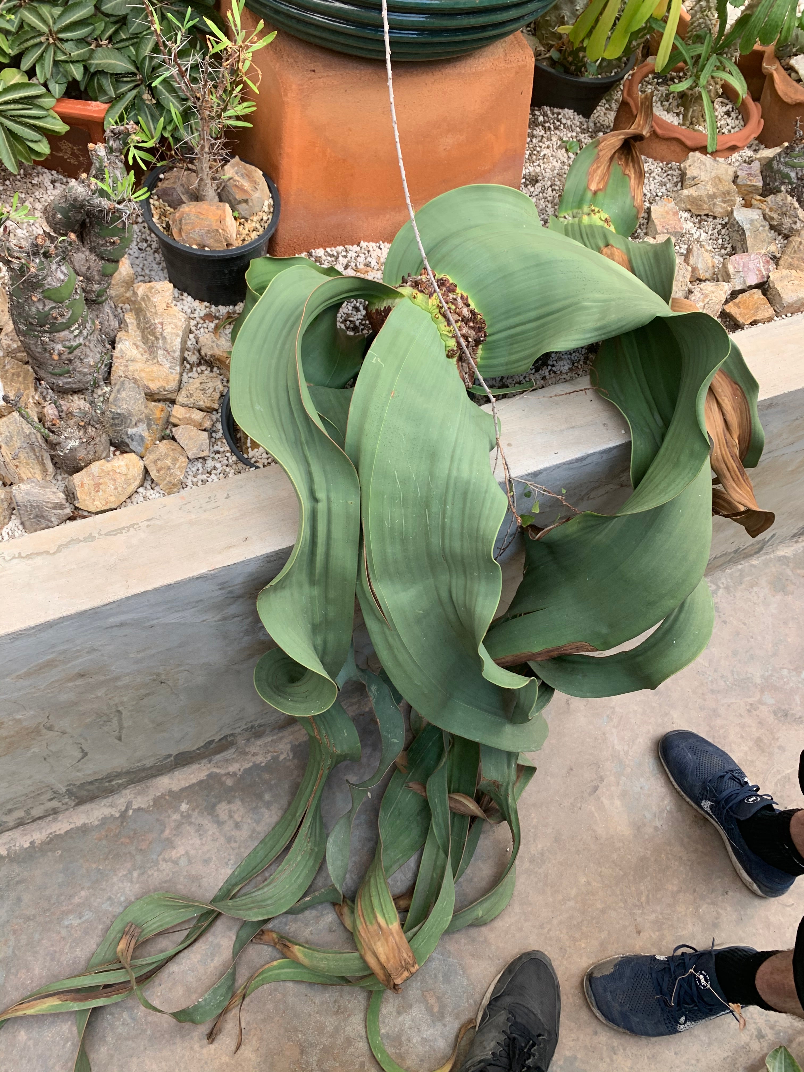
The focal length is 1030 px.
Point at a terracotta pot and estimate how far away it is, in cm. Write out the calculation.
Position in the image: (681, 136)
Edges: (616, 114), (757, 136)
Size in the image = √((757 − 616)² + (136 − 114)²) = 143 px
Actual size ≈ 26.2 cm
Distance = focal length × actual size / size in the image = 1030 × 26.2 / 143 = 188.7 cm
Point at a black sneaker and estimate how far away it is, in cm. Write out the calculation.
Position in the image: (658, 991)
Edges: (587, 997), (755, 952)
Size in the image = √((755 − 587)² + (997 − 952)²) = 174 px
Actual size ≈ 26.0 cm
Distance = focal length × actual size / size in the image = 1030 × 26.0 / 174 = 153.9 cm
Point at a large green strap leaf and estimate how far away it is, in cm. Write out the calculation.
Position in the image: (433, 536)
Edges: (394, 308), (472, 739)
Size in the image = √((472 − 394)² + (739 − 308)²) = 438 px
Actual size ≈ 52.7 cm
Distance = focal length × actual size / size in the image = 1030 × 52.7 / 438 = 123.9 cm
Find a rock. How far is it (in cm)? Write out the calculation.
Position in the image: (151, 341)
Edges: (150, 398), (153, 283)
Size in the image = √((153 − 150)² + (398 − 283)²) = 115 px
Actual size ≈ 16.9 cm
Distance = focal length × actual size / size in the image = 1030 × 16.9 / 115 = 151.4 cm
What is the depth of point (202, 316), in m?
1.586
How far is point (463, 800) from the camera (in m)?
1.548
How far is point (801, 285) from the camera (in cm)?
174.5
